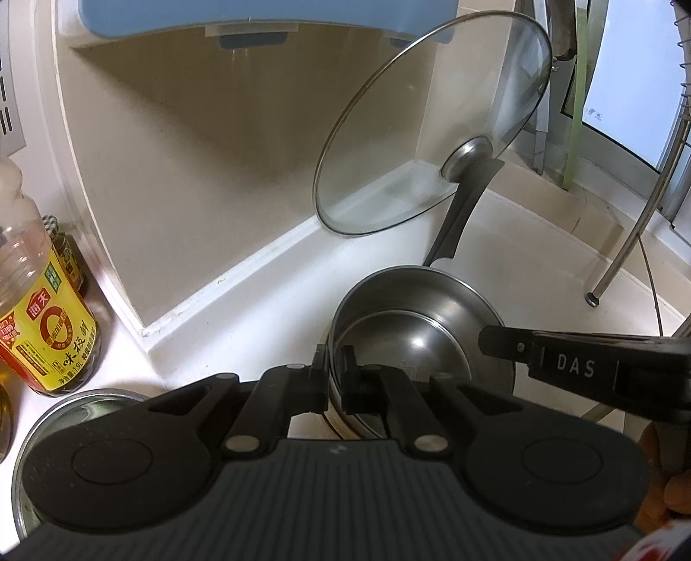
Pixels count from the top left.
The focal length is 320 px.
Along the camera's viewing axis, the surface at (387, 210) is 17.3 inches out.
Of the surface at (276, 146) and the surface at (280, 263), nearest the camera position is the surface at (276, 146).
The range offset of the surface at (90, 254) beyond the surface at (157, 255) is 2.7 inches.
From the viewpoint of this photo, the surface at (488, 162) is 11.2 inches away.
The surface at (566, 92) appears at a camera distance of 12.9 inches.
